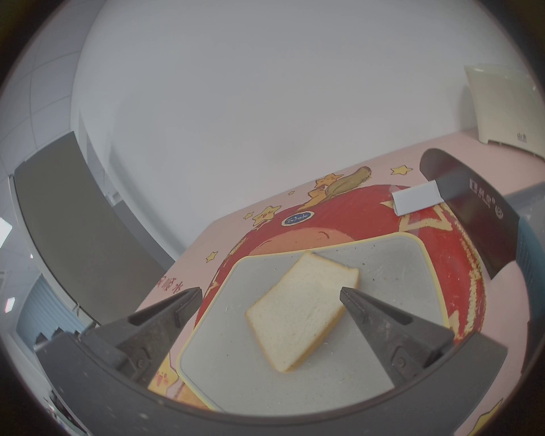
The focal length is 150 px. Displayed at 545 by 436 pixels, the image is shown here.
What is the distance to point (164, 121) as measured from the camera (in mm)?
406

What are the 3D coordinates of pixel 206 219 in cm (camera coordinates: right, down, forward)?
(-29.7, 0.6, 63.9)

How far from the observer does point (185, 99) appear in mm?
342

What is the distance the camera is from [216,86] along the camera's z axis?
30.6 cm

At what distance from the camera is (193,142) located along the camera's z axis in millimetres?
431

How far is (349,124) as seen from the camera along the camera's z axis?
0.923 feet

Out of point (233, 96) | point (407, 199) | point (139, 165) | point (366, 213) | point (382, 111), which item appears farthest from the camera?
point (139, 165)

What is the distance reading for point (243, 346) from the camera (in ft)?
0.374

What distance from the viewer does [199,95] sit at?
0.328m

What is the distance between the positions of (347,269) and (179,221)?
0.841m

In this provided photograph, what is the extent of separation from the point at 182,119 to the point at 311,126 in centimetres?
41.8

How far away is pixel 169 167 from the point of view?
52.7 centimetres

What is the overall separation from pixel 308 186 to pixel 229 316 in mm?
333

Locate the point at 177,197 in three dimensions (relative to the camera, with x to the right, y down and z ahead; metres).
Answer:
(-0.444, -0.099, 0.619)

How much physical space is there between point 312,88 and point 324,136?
117 mm

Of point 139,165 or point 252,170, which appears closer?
point 252,170

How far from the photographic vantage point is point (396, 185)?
18.6cm

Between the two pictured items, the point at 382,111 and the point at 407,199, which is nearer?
the point at 407,199

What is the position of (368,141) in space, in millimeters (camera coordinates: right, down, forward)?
(229, -182, 288)

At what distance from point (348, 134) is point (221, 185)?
0.421 metres

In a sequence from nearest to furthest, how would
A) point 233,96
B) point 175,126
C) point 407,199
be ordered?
point 407,199 < point 233,96 < point 175,126

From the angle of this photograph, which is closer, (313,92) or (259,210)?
(313,92)

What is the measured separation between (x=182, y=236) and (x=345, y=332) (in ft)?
3.152
